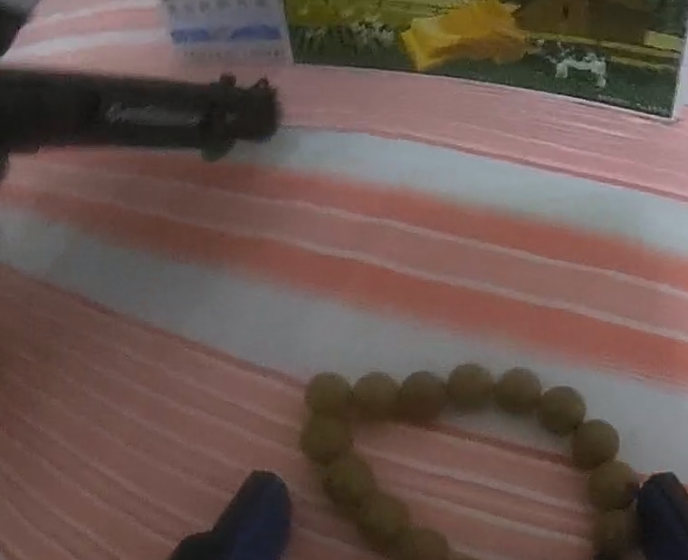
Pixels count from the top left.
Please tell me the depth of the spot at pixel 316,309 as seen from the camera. 160 millimeters
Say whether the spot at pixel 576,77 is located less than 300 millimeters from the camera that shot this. Yes
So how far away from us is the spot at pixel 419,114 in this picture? 224 millimeters
